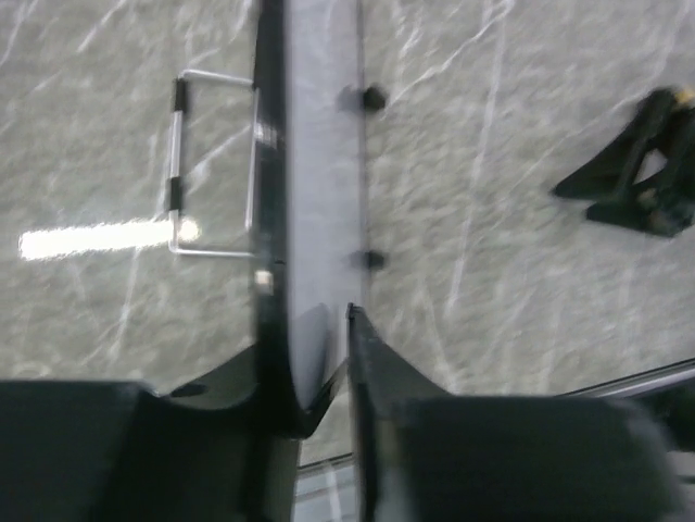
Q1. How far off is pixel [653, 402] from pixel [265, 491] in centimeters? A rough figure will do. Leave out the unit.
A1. 55

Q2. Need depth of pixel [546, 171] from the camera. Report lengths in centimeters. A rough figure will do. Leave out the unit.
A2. 46

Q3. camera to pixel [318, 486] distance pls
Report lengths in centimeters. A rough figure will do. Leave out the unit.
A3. 37

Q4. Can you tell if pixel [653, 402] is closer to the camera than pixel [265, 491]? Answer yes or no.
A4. No.

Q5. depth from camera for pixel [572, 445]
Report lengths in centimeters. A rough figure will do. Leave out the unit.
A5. 3

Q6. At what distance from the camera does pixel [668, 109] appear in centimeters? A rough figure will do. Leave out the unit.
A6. 35

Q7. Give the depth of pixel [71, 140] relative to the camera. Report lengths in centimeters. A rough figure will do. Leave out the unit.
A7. 33

